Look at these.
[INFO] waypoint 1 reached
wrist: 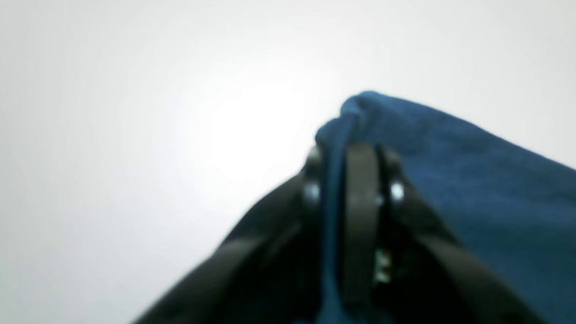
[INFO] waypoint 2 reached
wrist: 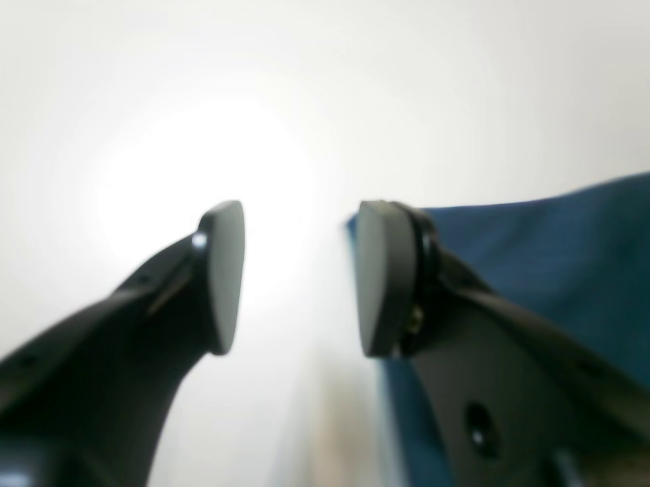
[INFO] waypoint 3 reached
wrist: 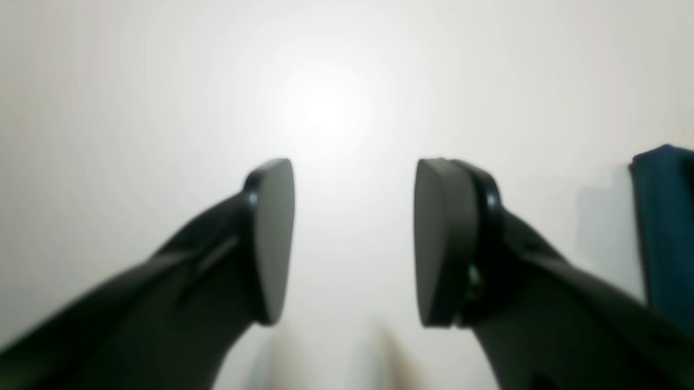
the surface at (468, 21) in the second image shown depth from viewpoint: 25.0cm
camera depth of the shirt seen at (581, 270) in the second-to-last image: 18.3cm
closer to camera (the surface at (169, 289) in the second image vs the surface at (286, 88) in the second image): the surface at (169, 289) in the second image
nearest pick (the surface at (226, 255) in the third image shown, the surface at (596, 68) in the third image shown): the surface at (226, 255) in the third image shown
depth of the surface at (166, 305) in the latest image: 6.5cm
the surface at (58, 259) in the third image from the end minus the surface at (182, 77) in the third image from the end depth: -2.5cm
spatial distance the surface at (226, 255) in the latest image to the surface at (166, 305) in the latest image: 1.7cm
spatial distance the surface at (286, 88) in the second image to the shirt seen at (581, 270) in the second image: 18.9cm
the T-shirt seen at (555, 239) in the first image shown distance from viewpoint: 13.2cm
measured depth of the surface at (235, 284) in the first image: 7.1cm
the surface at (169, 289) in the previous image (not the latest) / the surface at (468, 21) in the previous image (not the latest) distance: 26.8cm
